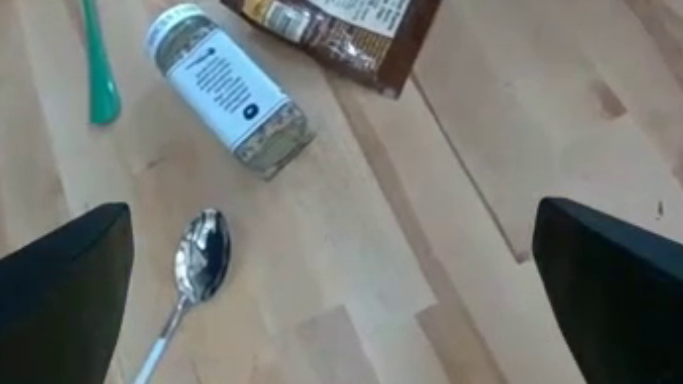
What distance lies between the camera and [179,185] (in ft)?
1.24

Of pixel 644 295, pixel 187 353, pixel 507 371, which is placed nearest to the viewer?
pixel 644 295

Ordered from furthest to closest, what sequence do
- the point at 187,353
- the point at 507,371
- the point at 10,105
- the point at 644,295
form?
the point at 10,105
the point at 187,353
the point at 507,371
the point at 644,295

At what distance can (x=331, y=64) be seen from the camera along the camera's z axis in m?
0.37

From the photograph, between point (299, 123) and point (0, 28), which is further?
point (0, 28)

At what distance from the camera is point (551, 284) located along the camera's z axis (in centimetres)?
10.8

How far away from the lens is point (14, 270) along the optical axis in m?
0.08

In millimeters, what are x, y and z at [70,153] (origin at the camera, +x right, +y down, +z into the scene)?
(-174, -24, 399)

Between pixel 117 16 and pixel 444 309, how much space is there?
282mm

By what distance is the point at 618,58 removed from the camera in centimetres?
34.9

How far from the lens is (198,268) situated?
349 mm

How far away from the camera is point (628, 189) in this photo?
13.08 inches

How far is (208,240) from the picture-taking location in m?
0.34

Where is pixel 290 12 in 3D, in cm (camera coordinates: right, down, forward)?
(-3.0, -10.5, 36.9)

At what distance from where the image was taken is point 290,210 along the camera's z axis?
36.2cm

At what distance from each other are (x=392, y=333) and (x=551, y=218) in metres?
0.24

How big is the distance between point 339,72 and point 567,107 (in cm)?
12.5

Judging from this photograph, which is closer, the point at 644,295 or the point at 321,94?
the point at 644,295

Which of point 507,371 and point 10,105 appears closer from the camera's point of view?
point 507,371

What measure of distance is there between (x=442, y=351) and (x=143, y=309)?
0.17m

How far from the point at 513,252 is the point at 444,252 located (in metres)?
0.03

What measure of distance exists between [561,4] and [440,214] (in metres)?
0.14

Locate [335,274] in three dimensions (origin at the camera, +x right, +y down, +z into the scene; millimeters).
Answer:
(-4, 43, 349)
